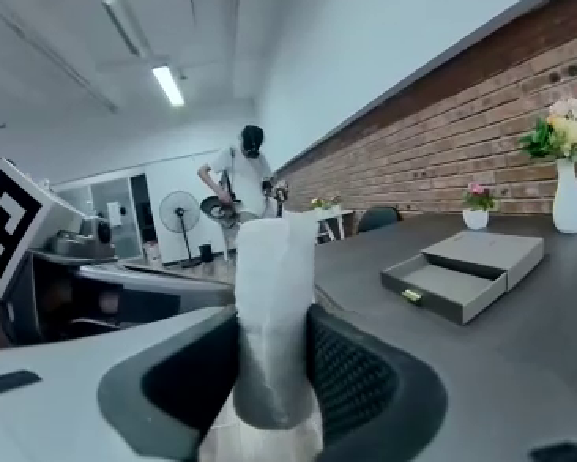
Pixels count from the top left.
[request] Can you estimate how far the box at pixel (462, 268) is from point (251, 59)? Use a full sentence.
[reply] A string stretched from point (251, 59) to the box at pixel (462, 268) would measure 362 cm.
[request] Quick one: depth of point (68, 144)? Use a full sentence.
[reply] Looking through the camera, point (68, 144) is about 338 cm away.
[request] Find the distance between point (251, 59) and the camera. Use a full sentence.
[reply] The camera is separated from point (251, 59) by 285 cm.
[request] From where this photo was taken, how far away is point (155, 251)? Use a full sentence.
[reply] Point (155, 251) has a depth from the camera of 406 cm.
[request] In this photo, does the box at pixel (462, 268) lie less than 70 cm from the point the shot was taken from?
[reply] Yes
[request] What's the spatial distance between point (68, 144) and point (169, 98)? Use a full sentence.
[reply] The segment joining point (68, 144) and point (169, 98) has a length of 254 cm.
